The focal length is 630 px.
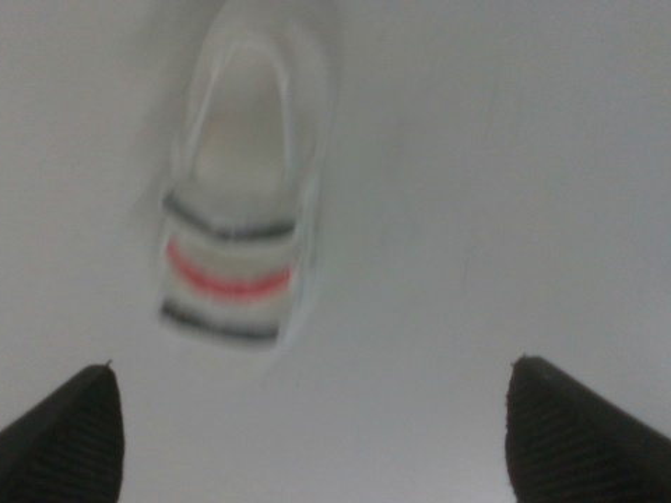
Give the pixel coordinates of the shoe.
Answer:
(239,210)

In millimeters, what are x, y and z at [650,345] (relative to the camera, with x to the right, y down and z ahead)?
(106, 32, 220)

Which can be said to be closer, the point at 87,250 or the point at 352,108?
the point at 352,108

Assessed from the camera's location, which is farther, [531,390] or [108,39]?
[108,39]

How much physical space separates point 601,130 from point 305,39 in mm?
95

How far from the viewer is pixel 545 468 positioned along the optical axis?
0.106m

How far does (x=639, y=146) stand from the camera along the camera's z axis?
0.653ft

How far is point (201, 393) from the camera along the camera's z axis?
0.239 metres

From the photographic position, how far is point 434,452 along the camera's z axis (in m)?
0.239

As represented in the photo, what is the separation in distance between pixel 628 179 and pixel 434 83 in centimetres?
6.7

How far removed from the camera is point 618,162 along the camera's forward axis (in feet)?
0.659

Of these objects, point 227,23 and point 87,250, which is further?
point 87,250

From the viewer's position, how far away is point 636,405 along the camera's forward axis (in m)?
0.228

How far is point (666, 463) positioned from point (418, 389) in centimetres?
15.1

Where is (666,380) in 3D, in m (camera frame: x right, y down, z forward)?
(0.113, 0.044, 0.224)

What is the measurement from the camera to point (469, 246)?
212mm

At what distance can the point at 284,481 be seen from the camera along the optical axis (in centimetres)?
24.9

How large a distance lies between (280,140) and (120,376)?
0.370 feet
